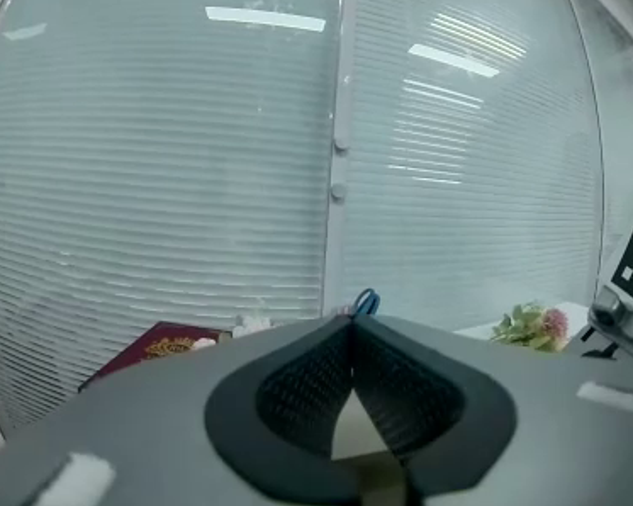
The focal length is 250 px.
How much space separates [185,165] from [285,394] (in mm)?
524

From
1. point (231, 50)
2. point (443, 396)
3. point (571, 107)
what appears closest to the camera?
point (443, 396)

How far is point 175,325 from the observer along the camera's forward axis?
510 mm

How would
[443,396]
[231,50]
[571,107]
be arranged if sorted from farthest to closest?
[571,107], [231,50], [443,396]

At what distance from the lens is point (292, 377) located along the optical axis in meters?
0.080

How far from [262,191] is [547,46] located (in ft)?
3.804

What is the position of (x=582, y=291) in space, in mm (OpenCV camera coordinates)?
(1052, 225, 734)

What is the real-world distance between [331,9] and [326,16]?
0.089 feet

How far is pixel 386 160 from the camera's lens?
53.1cm

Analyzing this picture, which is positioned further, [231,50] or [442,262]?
[442,262]

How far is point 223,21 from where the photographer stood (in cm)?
41.7

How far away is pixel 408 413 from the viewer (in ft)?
0.262

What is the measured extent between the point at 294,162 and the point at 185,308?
1.261 ft

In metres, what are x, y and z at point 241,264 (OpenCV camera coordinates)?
(-0.154, 0.025, 0.536)

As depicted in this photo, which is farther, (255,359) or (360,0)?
(360,0)

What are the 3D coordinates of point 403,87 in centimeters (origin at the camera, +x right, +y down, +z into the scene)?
(20.2, -39.1, 50.0)

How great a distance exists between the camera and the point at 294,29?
17.30 inches

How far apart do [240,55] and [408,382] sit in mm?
620

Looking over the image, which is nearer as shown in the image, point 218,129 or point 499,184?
point 218,129

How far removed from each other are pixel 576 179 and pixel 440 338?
3.590 feet

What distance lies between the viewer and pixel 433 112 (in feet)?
1.714

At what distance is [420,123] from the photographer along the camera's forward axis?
0.523 metres

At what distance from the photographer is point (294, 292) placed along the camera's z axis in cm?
56.2
